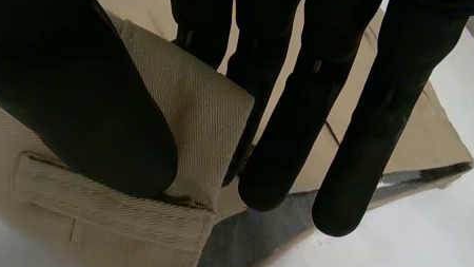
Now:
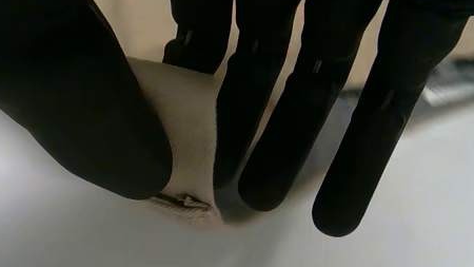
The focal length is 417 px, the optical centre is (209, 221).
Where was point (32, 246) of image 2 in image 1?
out of view
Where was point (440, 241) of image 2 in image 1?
out of view
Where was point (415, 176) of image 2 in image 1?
[335, 264]
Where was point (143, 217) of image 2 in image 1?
out of view
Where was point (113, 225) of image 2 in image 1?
out of view
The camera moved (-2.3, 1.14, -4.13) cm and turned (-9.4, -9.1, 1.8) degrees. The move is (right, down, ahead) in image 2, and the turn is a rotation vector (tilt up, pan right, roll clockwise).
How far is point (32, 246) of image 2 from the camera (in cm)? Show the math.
Same point in image 1: out of view, so can't triangulate
Depth ≈ 15.7 cm
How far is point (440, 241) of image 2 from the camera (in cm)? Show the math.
Same point in image 1: out of view, so can't triangulate
Depth ≈ 23.7 cm
